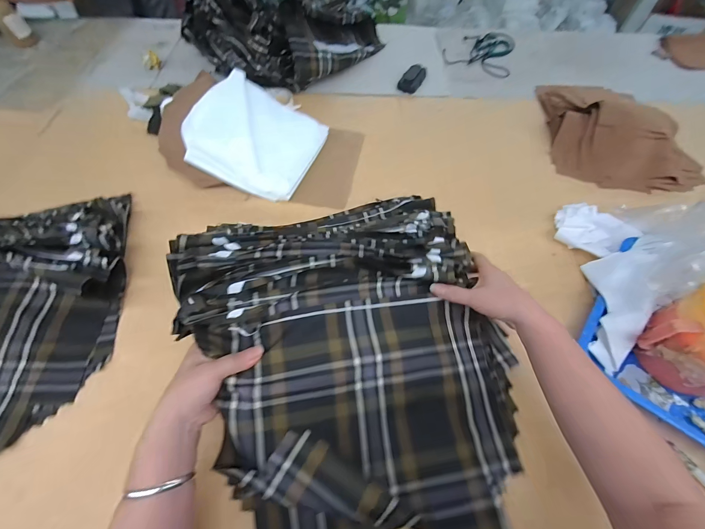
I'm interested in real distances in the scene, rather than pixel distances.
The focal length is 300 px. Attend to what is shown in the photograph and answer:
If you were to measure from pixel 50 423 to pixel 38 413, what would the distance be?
21mm

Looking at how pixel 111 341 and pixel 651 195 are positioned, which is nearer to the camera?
pixel 111 341

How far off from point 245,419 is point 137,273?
1.068ft

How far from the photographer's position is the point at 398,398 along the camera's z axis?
0.36 meters

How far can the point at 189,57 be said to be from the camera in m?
0.82

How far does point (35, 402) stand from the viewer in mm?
383

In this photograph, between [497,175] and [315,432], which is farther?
[497,175]

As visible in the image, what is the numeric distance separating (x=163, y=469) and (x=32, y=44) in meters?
1.23

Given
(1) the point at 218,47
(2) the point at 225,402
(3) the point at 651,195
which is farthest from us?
(1) the point at 218,47

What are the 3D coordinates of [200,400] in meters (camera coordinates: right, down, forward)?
(-0.158, 0.141, 0.311)

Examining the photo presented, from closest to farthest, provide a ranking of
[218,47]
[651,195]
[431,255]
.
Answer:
1. [431,255]
2. [651,195]
3. [218,47]

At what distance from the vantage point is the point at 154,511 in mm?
264

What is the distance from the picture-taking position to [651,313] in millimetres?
397

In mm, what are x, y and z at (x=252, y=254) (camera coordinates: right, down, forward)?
(-120, -12, 361)

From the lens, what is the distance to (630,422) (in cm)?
27.1

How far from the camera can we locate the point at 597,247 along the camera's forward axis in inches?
19.90

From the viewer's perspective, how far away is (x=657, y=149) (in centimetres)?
58.9

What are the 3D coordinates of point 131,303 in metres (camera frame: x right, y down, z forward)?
(-0.341, 0.060, 0.463)

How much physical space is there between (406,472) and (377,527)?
0.192 feet

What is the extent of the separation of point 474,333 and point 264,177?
448 mm

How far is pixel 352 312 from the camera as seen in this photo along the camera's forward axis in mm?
374

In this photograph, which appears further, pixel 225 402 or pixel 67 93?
pixel 67 93

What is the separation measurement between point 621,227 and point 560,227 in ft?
0.30
